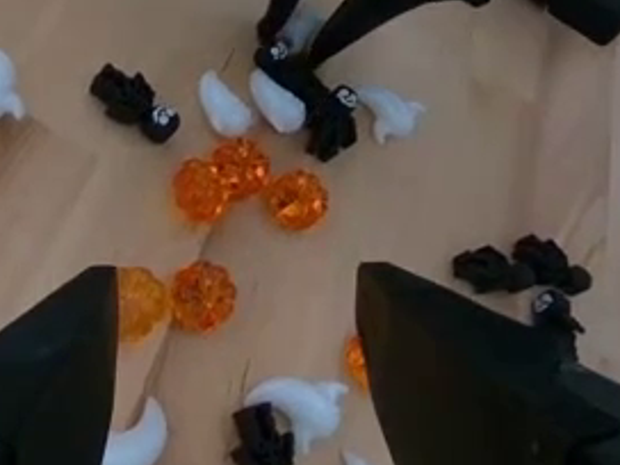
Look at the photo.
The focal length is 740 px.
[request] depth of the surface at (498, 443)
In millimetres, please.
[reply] About 78 millimeters
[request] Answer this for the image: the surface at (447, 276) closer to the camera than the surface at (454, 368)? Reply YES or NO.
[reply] NO
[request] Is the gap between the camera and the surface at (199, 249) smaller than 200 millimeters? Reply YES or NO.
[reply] NO
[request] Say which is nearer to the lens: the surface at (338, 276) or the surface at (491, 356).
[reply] The surface at (491, 356)
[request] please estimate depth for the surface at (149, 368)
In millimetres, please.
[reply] About 237 millimeters
